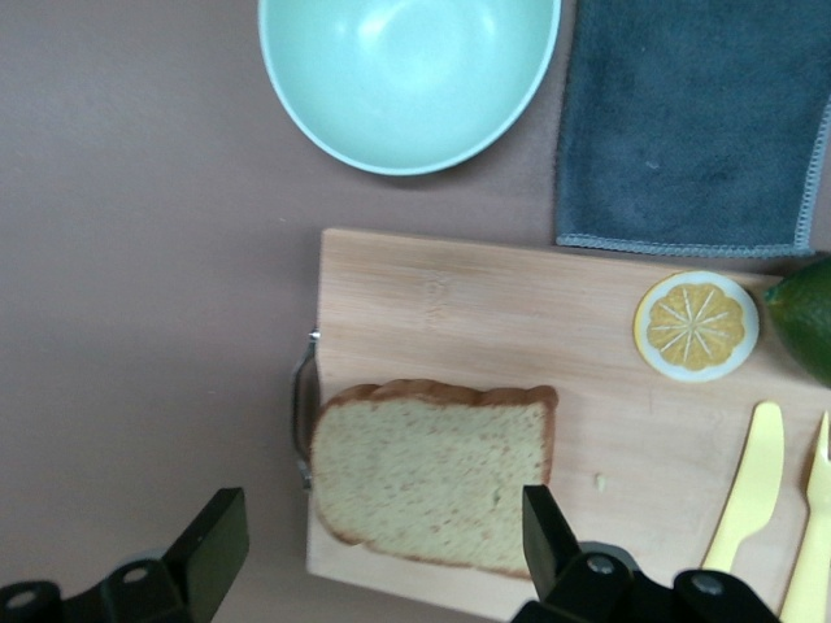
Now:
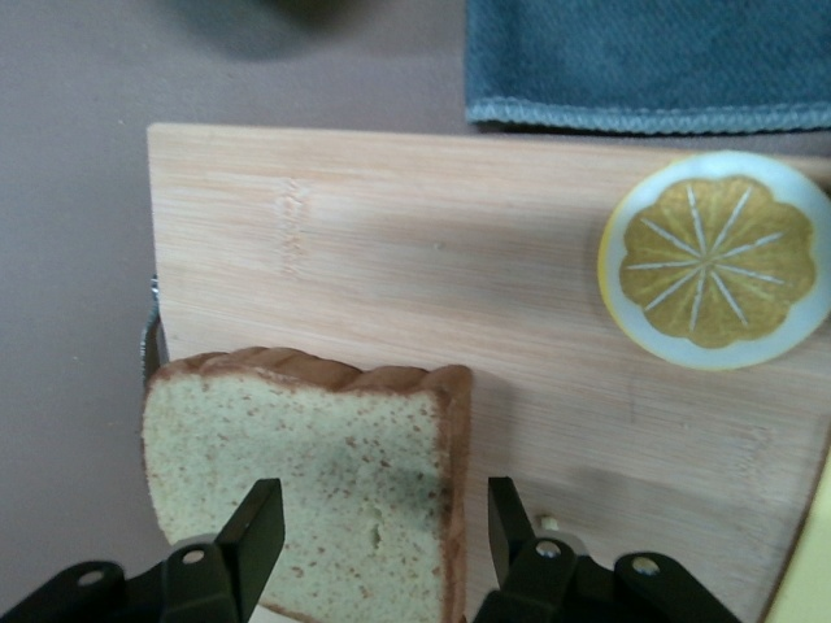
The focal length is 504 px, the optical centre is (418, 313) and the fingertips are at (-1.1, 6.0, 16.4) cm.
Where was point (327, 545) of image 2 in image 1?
[460, 507]
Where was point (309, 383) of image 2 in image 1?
[457, 402]
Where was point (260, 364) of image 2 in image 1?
[419, 391]
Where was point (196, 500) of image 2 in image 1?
[355, 488]
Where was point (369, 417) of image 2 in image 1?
[498, 420]
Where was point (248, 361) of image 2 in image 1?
[409, 389]
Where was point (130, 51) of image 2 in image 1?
[299, 173]
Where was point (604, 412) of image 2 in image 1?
[634, 409]
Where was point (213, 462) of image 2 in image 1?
[374, 460]
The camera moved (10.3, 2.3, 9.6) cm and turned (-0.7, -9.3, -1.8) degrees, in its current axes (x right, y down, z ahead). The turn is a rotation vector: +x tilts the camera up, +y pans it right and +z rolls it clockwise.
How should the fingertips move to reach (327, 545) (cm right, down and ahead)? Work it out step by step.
In image 1: (460, 507)
Lens distortion: small
Without the rotation = (460, 507) rotated by (0.7, 9.3, 1.8) degrees = (538, 507)
Disparity in x = 538 - 327 = 211 px
Pixels from centre = 538 - 418 = 120 px
Depth = (focal length * move right - pixels from centre * move ahead) / disparity = (504 * 10.3 - 120 * 9.6) / 211 = (5191.2 - 1152) / 211 = 4039.2 / 211 = 19.1 cm
Right of the camera = (x - centre x) * depth / focal length = (327 - 418) * 19.1 / 504 = -3.4 cm
Down from the camera = (y - centre y) * depth / focal length = (545 - 313) * 19.1 / 504 = 8.8 cm
Offset = (right, down, depth) - fingertips = (-3.4, 8.8, 19.1) - (-1.1, 6.0, 16.4) = (-2.3, 2.8, 2.7) cm
Would closing now pinch that exact spot? no
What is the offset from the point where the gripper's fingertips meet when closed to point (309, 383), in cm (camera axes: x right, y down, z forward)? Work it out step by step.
In image 1: (457, 402)
Lens distortion: small
Without the rotation = (457, 402) rotated by (0.7, 9.3, 1.8) degrees = (538, 400)
Disparity in x = 538 - 309 = 229 px
Pixels from centre = 538 - 418 = 120 px
Depth = (focal length * move right - pixels from centre * move ahead) / disparity = (504 * 10.3 - 120 * 9.6) / 229 = (5191.2 - 1152) / 229 = 4039.2 / 229 = 17.6 cm
Right of the camera = (x - centre x) * depth / focal length = (309 - 418) * 17.6 / 504 = -3.8 cm
Down from the camera = (y - centre y) * depth / focal length = (383 - 313) * 17.6 / 504 = 2.4 cm
Offset = (right, down, depth) - fingertips = (-3.8, 2.4, 17.6) - (-1.1, 6.0, 16.4) = (-2.7, -3.6, 1.2) cm
Would closing now pinch that exact spot? no
